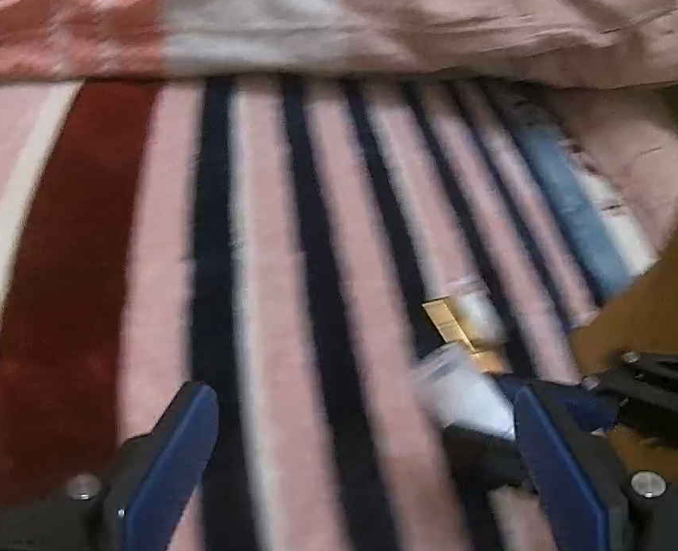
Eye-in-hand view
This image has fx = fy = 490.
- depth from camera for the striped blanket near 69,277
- 9.4 inches
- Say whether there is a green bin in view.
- No, there isn't.
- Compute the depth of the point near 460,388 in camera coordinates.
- 7.6 inches
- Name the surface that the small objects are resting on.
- A striped blanket.
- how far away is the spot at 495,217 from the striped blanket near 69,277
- 13.4 inches
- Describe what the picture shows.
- A gripper with two dark, blue-edged fingers is over a pink, navy and dark red striped blanket, with small white and gold items and another dark gripper-like part on the right.
